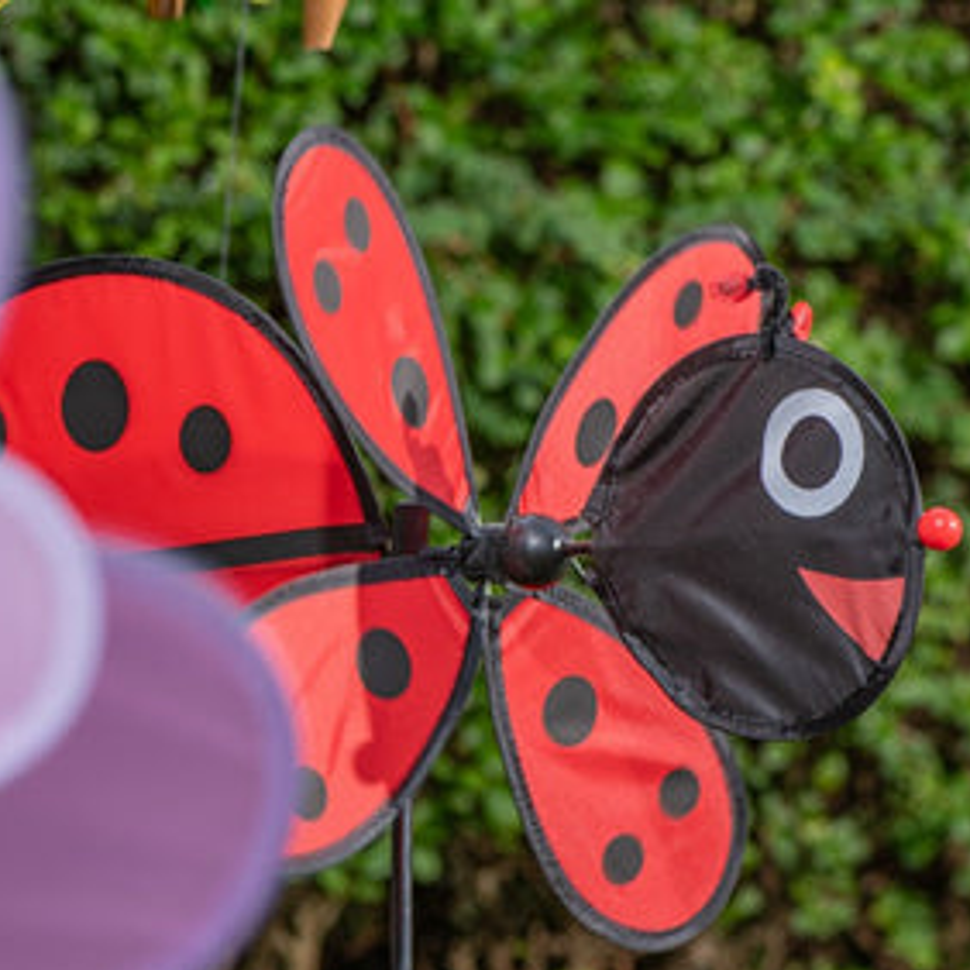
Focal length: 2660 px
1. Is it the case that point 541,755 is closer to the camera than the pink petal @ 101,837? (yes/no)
no
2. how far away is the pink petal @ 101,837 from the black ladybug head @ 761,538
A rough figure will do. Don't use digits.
fifteen inches
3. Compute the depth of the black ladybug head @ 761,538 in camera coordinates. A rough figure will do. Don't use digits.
forty inches
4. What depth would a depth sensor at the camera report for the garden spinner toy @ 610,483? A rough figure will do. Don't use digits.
forty-two inches
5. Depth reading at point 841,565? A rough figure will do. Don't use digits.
forty inches
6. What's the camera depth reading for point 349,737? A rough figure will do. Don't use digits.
forty-three inches
